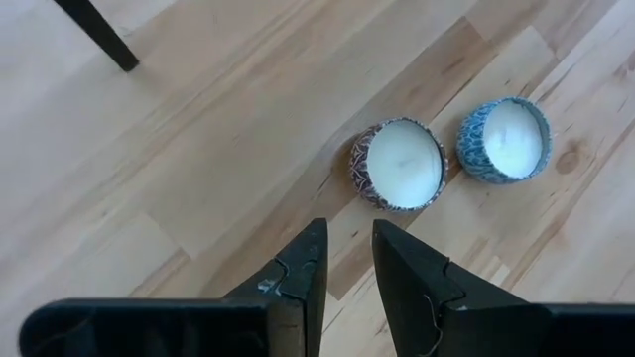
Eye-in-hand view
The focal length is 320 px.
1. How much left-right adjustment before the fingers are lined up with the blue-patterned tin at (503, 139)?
Around 119 millimeters to the right.
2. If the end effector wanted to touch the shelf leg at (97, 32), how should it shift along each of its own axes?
It's 119 millimeters to the left, 71 millimeters up and 73 millimeters forward in the gripper's frame.
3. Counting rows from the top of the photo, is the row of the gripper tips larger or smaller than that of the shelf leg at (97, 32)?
The row number is larger for the gripper tips.
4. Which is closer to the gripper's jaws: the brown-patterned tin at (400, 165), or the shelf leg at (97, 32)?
Looks like the brown-patterned tin.
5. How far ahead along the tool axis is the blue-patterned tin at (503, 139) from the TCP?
Around 127 millimeters to go.
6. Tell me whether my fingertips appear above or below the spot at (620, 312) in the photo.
In the photo, the fingertips are above the spot at (620, 312).
